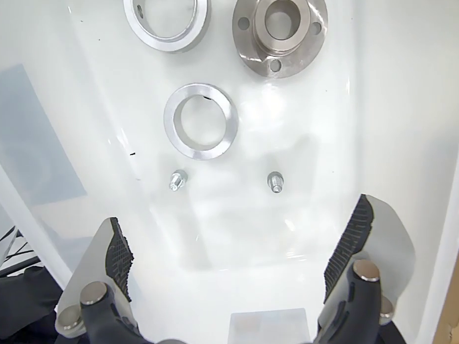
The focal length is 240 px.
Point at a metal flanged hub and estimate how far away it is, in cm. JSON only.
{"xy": [282, 51], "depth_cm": 13.1}
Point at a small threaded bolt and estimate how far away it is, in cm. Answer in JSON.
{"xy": [276, 181], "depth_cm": 18.1}
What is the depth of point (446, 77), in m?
0.148
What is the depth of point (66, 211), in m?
0.220
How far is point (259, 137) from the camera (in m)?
0.175
